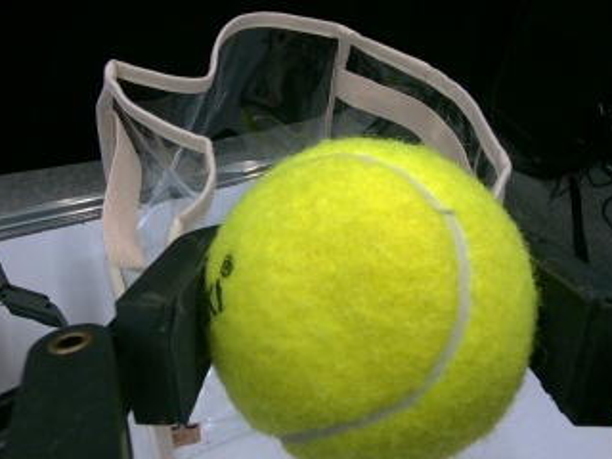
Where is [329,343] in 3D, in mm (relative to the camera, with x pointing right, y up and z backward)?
(4, -17, -62)

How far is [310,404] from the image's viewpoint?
6.5 centimetres

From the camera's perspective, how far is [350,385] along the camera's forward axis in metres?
0.062

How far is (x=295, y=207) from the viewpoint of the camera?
0.226 ft

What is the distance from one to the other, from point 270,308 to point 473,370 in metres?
0.032

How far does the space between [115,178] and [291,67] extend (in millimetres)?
175

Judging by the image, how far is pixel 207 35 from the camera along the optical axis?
1055 millimetres

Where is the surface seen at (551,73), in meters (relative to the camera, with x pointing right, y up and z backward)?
(0.791, 0.502, -1.293)

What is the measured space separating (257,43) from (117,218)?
181 mm

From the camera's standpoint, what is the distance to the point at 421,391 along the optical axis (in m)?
0.061

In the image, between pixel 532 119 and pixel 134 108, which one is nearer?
pixel 134 108

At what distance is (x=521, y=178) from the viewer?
151.1 cm

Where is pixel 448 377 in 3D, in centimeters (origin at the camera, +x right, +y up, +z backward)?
(2.1, -2.2, -6.1)

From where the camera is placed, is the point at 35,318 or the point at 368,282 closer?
the point at 368,282

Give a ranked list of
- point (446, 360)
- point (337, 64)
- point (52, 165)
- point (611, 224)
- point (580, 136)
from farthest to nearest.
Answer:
point (580, 136), point (611, 224), point (52, 165), point (337, 64), point (446, 360)

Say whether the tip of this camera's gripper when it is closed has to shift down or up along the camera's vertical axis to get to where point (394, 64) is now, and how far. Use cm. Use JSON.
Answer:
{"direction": "up", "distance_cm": 12.9}

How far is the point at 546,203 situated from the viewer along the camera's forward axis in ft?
4.706

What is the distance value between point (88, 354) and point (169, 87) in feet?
0.819

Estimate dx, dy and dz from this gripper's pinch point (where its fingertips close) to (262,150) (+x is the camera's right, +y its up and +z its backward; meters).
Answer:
(-0.058, 0.089, -0.323)

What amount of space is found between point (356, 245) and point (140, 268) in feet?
0.651

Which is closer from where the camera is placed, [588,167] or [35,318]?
[35,318]

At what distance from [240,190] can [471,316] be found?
43.9 centimetres

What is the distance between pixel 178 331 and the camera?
0.070m

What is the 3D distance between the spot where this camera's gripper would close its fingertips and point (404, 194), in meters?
0.048

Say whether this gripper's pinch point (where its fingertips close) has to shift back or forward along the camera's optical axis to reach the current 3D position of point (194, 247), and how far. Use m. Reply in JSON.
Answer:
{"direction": "back", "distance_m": 0.023}

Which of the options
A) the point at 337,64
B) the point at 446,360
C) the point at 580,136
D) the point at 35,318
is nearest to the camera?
the point at 446,360

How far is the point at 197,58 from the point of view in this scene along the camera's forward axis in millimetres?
1096
